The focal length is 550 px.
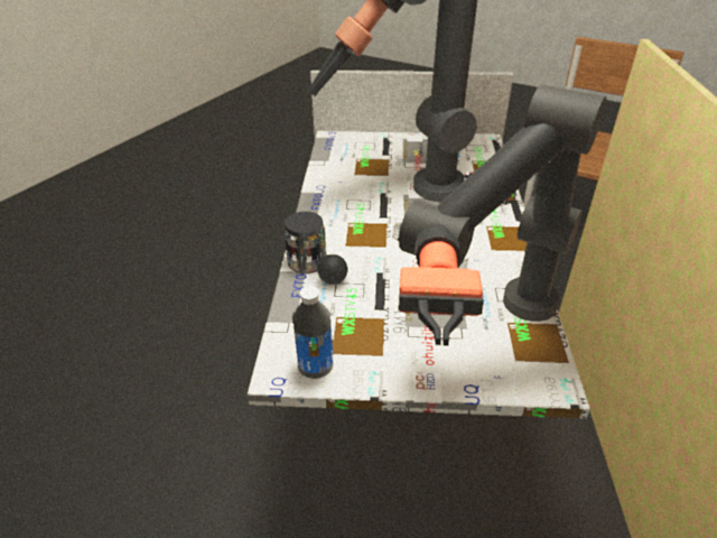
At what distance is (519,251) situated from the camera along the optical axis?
4.185ft

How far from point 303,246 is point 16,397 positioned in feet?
4.700

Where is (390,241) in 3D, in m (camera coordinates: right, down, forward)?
(0.076, -0.065, 1.311)

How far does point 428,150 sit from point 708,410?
2.851ft

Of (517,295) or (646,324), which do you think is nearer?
(517,295)

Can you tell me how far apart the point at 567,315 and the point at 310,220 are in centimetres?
135.4

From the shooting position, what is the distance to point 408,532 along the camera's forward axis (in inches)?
61.45

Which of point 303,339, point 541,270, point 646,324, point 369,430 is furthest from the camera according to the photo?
point 369,430

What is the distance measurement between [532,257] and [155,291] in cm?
181.2

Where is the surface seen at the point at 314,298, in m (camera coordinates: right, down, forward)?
(-0.072, 0.048, 0.895)

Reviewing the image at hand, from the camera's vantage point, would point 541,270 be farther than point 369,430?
No

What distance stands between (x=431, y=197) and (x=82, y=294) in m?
1.692

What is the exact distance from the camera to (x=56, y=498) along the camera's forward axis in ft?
5.417

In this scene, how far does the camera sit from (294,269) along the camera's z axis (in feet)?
3.981

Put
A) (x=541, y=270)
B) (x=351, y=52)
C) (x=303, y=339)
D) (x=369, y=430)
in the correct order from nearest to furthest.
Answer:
(x=303, y=339)
(x=541, y=270)
(x=351, y=52)
(x=369, y=430)

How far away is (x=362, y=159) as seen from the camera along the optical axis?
5.361ft

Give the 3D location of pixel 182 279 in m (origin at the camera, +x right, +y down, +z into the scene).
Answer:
(-0.782, 0.047, 2.446)

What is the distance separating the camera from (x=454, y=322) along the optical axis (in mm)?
636

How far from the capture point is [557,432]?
71.48 inches

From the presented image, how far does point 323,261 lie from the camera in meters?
1.155

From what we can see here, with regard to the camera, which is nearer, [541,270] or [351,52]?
[541,270]

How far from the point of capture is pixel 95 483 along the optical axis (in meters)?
1.687

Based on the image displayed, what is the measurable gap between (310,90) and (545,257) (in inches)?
23.24
